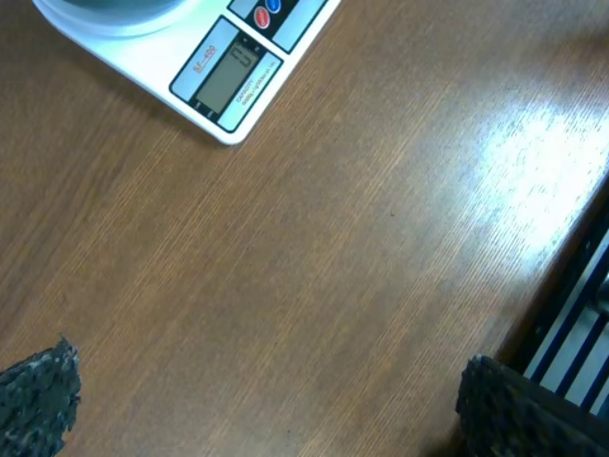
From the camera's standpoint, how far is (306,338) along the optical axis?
300 mm

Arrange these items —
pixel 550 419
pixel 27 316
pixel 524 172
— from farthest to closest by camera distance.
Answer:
pixel 524 172, pixel 27 316, pixel 550 419

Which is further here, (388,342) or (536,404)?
(388,342)

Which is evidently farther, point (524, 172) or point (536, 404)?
point (524, 172)

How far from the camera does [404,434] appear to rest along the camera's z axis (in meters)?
0.303

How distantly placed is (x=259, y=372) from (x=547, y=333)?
0.685 ft

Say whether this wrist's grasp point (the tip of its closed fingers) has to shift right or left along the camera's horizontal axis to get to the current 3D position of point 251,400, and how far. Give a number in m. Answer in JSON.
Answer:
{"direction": "left", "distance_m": 0.030}

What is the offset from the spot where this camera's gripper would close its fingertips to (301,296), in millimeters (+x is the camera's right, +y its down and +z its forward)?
(5, 16, 207)

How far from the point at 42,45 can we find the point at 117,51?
70 mm

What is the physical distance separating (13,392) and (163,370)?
0.768 ft

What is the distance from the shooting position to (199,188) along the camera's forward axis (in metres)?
0.300

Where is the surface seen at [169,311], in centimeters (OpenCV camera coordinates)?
(-9.7, 6.0, 29.0)

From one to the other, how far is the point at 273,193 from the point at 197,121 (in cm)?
7.5

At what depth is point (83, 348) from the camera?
28.1 centimetres

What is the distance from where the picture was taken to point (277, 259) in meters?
0.302

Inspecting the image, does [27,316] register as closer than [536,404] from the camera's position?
No

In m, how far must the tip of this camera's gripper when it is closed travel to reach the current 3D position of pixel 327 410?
0.226

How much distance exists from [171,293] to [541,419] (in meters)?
0.257

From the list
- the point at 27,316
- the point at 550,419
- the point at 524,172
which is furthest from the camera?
the point at 524,172

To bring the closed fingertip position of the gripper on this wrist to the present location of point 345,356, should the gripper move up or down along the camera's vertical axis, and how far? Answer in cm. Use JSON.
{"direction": "down", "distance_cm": 5.9}

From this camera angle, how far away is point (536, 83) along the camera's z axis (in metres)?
0.338

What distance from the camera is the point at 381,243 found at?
31.3 cm

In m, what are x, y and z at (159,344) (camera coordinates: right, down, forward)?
(-0.104, 0.083, 0.287)

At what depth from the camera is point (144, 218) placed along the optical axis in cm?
29.3

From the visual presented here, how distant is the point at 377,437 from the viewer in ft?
0.986

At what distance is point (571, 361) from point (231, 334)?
0.244 meters

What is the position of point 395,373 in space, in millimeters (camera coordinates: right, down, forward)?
(66, 106, 306)
